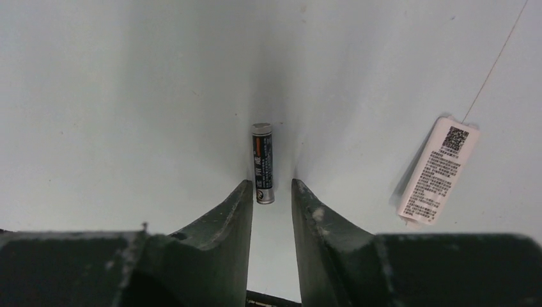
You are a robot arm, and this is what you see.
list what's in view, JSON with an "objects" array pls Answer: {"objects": ["black gripper fingers", "small dark cylinder with pale ends", "white tag with printed text and a square code", "thin string or wire", "white surface"]}
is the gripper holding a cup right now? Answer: No, no cup.
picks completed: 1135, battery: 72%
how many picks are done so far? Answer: 1135 picks
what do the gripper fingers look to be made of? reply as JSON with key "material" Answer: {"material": "black plastic or rubber"}
Please tell me the depth of pixel (x=450, y=91) as seen from the camera. Answer: 5.3 in.
Distance, pixel (x=450, y=91) to the table at (x=128, y=96)? Answer: 6.3 in.
